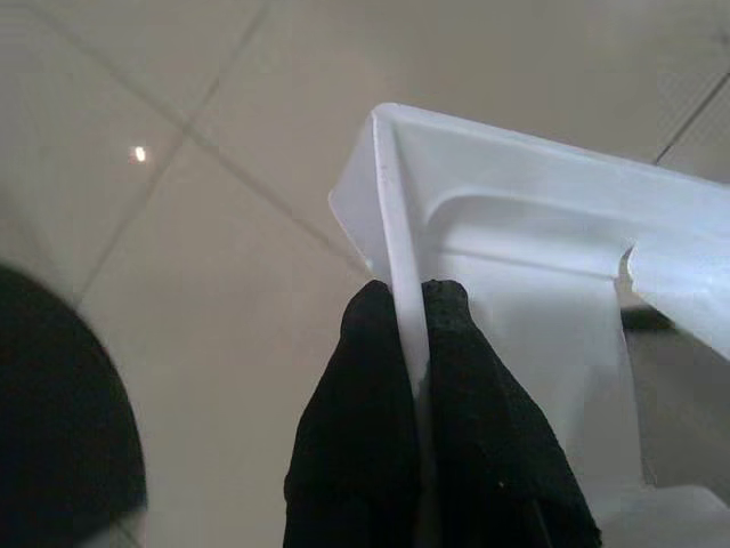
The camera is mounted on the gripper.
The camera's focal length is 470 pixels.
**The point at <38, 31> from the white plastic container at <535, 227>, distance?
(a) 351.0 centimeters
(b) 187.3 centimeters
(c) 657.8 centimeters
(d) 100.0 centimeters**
d

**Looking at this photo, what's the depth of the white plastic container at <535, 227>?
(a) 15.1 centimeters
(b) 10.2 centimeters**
a

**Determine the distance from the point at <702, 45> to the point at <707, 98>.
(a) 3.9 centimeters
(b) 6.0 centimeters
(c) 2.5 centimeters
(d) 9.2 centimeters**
b

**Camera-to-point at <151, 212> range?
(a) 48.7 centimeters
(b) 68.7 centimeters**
b

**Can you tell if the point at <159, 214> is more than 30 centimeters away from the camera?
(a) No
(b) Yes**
b

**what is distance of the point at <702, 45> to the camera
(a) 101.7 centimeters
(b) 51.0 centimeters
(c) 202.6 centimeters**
b

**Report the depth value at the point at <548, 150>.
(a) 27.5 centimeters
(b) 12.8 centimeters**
b

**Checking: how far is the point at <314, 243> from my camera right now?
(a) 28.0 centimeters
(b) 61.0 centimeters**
b

